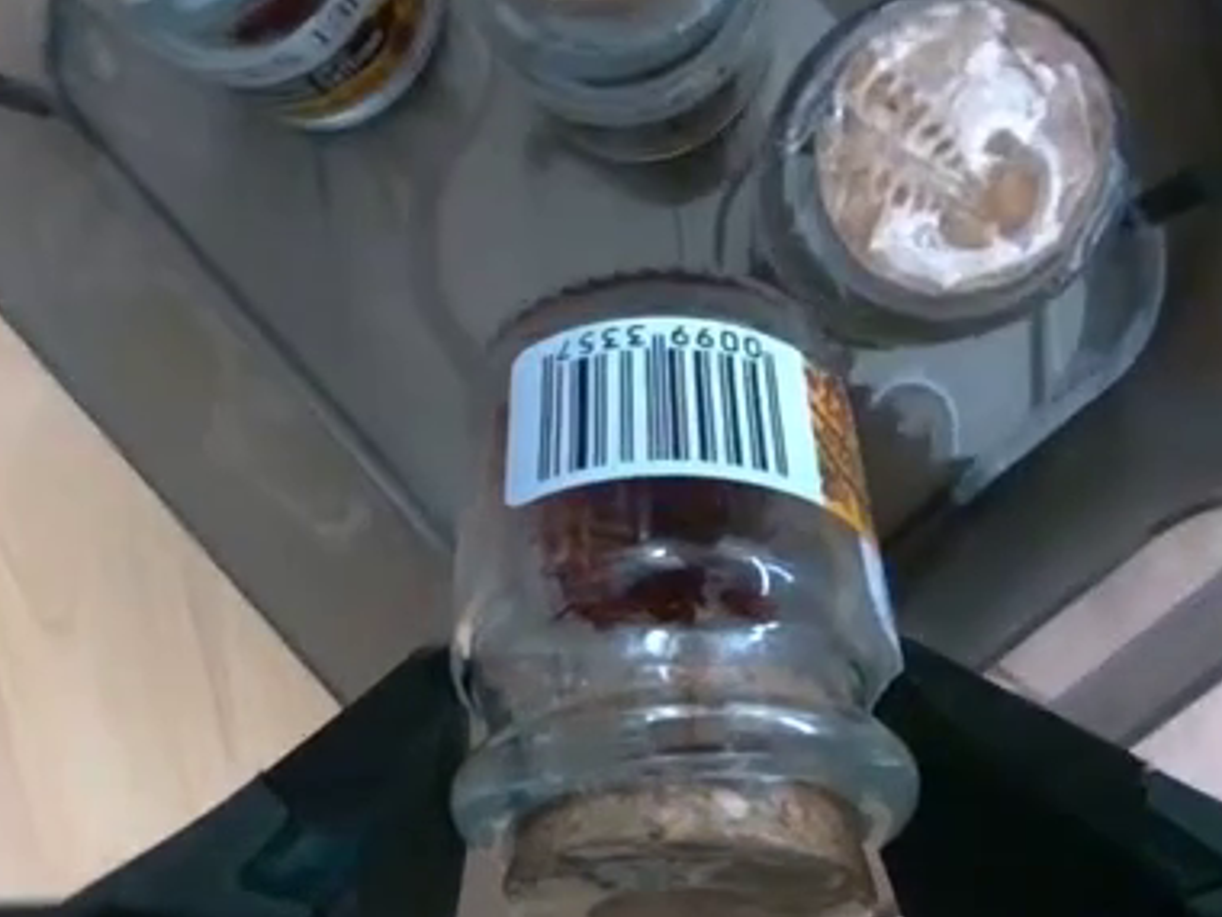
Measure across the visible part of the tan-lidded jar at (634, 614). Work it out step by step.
True span ≈ 3.8 cm
Edge pixels: (458, 614), (889, 614)
Span in pixels = 889 − 458 = 431 px
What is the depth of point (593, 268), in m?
0.179
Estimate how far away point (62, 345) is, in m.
0.200
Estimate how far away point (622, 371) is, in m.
0.095
